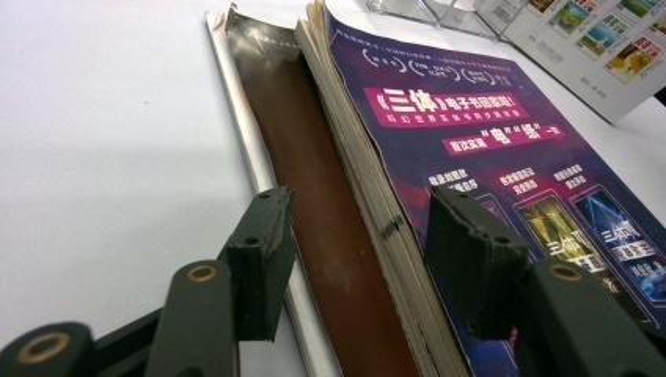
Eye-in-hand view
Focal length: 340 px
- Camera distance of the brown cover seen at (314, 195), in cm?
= 13
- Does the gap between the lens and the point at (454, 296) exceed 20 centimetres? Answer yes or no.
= no
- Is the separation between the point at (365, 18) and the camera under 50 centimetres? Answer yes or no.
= yes
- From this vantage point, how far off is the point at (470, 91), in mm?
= 211
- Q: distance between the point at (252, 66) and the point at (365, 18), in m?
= 0.13
